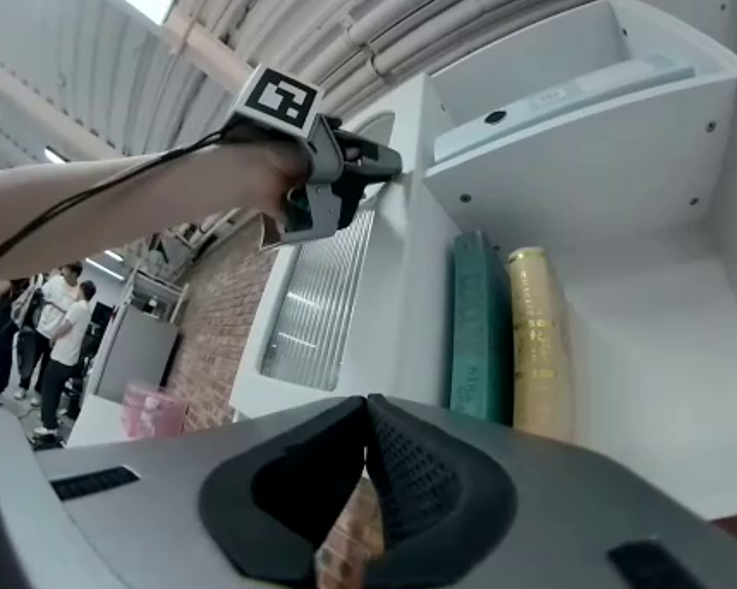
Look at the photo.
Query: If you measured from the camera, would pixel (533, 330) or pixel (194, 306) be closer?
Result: pixel (533, 330)
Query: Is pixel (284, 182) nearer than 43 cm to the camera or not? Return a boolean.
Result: True
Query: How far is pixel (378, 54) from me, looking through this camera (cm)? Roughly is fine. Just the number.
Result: 90
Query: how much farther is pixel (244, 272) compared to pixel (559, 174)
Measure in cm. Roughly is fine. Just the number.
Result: 150
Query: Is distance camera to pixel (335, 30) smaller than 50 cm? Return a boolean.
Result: False
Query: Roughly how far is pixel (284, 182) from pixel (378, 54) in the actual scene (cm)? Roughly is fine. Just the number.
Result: 120
